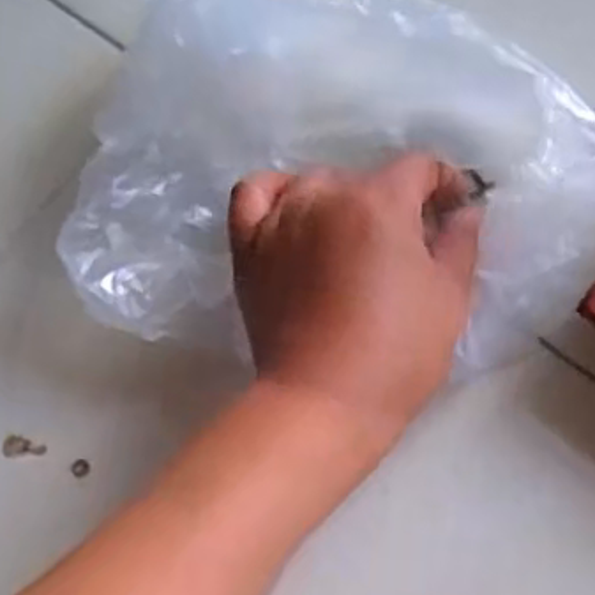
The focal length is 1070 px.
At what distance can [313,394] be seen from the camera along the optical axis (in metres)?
0.347

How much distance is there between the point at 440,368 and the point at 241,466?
8.4cm

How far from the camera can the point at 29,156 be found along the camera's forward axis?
47.2cm

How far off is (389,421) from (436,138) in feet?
0.462

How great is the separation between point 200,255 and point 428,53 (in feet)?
0.406

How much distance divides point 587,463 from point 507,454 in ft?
0.104

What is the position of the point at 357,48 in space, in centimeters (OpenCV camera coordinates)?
(2.4, -10.1, 43.0)

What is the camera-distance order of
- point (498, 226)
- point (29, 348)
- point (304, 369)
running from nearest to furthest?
1. point (304, 369)
2. point (498, 226)
3. point (29, 348)

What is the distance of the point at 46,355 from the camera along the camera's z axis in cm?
46.6

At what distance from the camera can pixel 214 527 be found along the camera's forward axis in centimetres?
31.1

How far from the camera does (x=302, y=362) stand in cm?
35.7

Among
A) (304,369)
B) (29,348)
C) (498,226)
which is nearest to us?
(304,369)

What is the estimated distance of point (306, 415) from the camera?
0.339m

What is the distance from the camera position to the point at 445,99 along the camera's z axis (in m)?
0.435

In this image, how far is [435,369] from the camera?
36.6 cm

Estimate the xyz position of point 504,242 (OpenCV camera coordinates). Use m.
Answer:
(0.081, -0.021, 0.415)

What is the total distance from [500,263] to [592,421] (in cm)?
7.4

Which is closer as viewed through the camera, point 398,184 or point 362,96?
point 398,184

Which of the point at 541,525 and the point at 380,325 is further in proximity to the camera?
the point at 541,525

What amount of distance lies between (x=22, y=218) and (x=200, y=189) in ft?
0.283

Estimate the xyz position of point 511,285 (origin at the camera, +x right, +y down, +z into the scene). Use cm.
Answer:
(8.4, -0.5, 41.9)

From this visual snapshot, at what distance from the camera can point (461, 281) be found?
1.323ft
